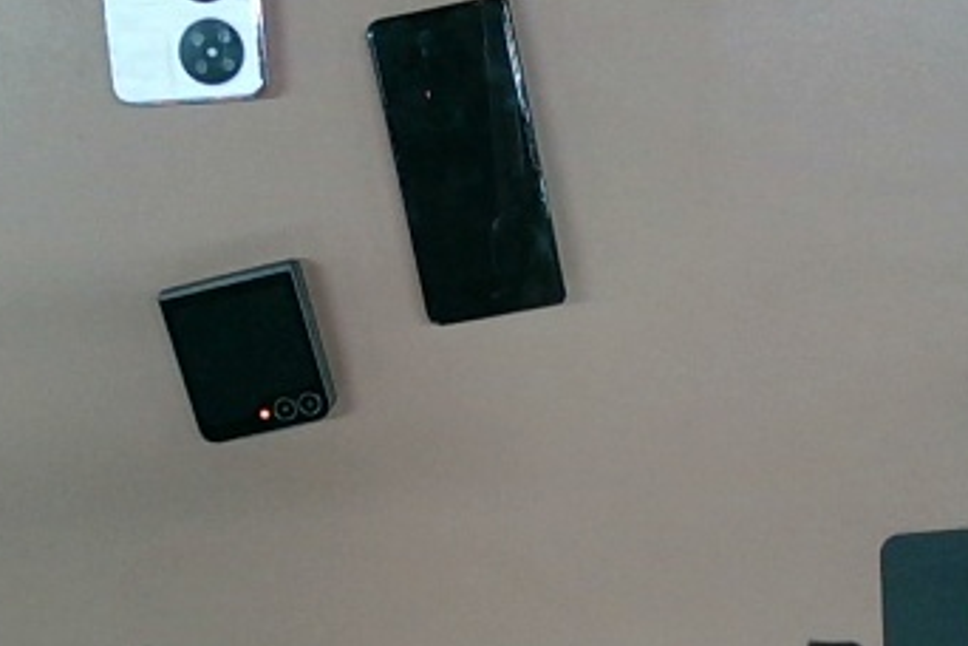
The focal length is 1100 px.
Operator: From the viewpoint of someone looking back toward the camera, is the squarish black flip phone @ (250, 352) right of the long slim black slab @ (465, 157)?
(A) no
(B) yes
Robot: B
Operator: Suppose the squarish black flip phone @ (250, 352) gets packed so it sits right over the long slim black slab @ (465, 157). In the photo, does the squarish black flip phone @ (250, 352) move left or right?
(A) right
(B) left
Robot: A
